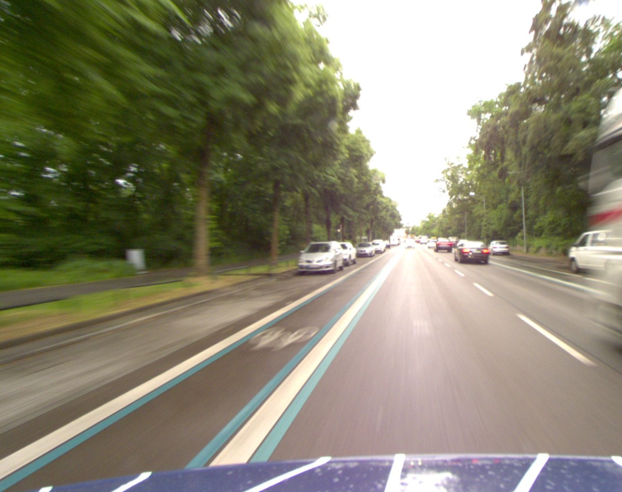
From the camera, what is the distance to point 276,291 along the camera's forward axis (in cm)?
1513

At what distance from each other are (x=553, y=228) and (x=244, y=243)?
26136 millimetres

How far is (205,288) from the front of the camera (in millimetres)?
14571

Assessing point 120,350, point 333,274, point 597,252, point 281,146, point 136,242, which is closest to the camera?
point 120,350

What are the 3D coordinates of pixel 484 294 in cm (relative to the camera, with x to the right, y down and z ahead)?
(489, 137, 1117)

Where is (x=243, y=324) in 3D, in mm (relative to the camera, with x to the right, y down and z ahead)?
(-1275, 1642, 9333)

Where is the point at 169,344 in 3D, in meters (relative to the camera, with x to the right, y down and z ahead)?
(-2.31, 1.69, 8.00)

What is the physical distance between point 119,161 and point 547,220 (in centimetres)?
3117

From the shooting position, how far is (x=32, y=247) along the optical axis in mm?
20800

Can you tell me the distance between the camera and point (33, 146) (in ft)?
69.3

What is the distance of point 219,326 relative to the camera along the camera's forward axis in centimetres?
926

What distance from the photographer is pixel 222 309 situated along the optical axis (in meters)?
11.7

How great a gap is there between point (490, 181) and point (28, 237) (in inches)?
2626

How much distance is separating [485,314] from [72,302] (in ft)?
33.2

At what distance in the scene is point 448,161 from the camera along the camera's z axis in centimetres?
7305

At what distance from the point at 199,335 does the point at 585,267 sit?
16105mm

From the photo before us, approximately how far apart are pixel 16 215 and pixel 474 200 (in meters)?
71.9

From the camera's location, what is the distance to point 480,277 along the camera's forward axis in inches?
630

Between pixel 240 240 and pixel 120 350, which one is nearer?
pixel 120 350

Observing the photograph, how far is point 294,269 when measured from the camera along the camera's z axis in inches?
880

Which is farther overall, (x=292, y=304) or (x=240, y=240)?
(x=240, y=240)

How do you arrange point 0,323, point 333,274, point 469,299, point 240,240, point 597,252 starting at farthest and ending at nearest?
point 240,240 → point 333,274 → point 597,252 → point 469,299 → point 0,323

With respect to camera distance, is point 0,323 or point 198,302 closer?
point 0,323
